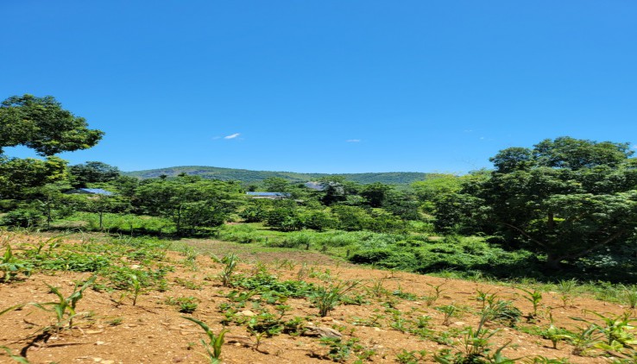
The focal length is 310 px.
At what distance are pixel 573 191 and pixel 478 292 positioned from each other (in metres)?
6.59

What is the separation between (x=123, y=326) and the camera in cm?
266

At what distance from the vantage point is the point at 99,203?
56.7ft

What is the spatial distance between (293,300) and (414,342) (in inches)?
67.2

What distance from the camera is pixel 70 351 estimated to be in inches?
84.7

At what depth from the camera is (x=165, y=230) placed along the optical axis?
1814 centimetres

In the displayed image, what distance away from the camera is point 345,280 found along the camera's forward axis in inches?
232

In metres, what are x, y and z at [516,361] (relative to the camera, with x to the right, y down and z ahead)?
(1.73, 1.57, 2.71)

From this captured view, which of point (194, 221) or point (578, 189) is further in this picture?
point (194, 221)

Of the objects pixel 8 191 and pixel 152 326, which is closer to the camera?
pixel 152 326

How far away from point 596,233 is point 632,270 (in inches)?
49.5

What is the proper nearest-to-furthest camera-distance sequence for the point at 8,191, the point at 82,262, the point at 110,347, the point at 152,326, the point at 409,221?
the point at 110,347
the point at 152,326
the point at 82,262
the point at 8,191
the point at 409,221

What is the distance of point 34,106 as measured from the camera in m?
16.2

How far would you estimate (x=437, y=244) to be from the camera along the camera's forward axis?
43.7 ft

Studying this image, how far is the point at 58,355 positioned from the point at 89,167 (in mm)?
62241

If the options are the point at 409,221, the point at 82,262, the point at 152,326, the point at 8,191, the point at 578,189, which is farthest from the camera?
the point at 409,221

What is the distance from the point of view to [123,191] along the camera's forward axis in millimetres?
21016

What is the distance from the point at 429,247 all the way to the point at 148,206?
17.2m

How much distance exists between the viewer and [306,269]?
6.66 metres

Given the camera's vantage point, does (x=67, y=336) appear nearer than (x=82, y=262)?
Yes

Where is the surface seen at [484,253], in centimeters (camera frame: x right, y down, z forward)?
(648, 278, 1215)

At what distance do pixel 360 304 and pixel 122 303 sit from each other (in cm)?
285

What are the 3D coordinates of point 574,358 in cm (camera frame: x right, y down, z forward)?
(239, 165, 291)
